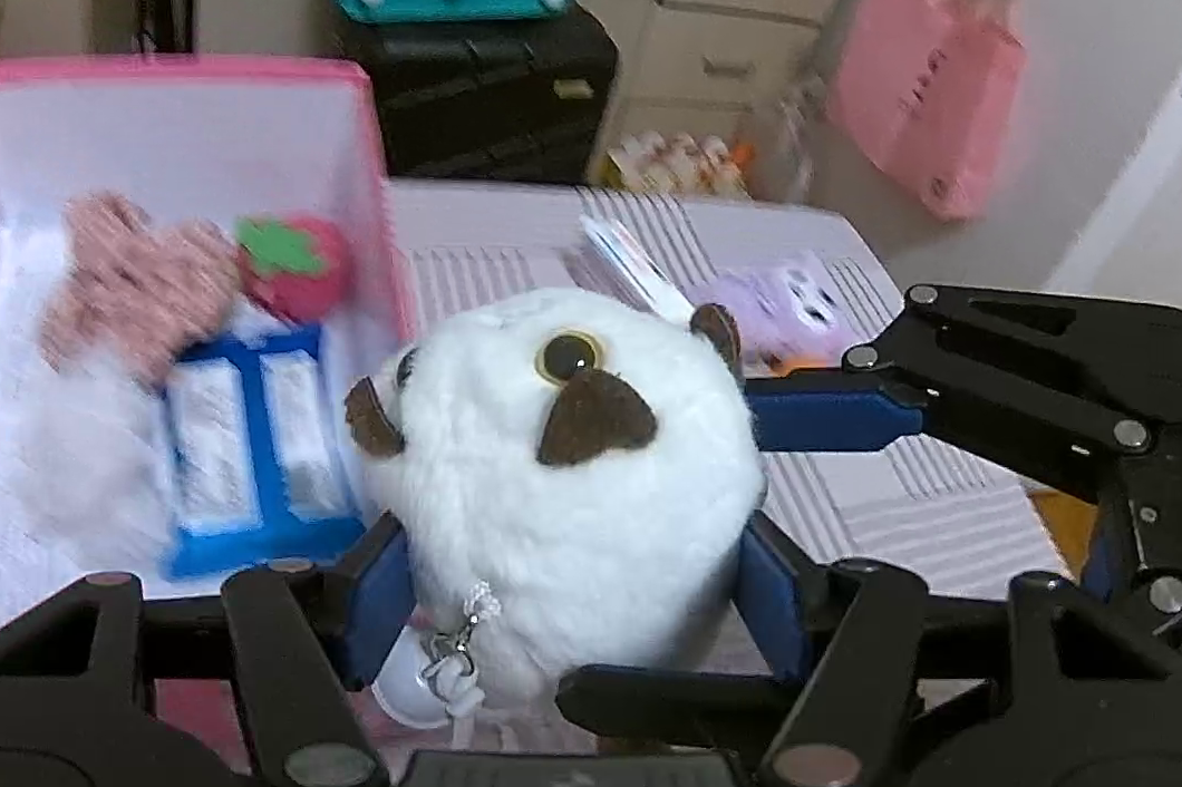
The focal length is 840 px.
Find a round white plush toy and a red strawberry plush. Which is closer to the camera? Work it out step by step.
Round white plush toy: pixel (577, 475), depth: about 13.4 cm
Red strawberry plush: pixel (298, 263), depth: about 39.0 cm
Compare the depths: 13.4 < 39.0
Answer: round white plush toy
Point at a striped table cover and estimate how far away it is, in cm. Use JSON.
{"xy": [894, 492], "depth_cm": 43.4}
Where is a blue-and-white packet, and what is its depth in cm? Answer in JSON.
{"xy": [259, 447], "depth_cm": 32.8}
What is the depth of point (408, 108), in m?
0.980
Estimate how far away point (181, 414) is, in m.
0.332
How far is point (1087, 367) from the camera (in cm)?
15.5
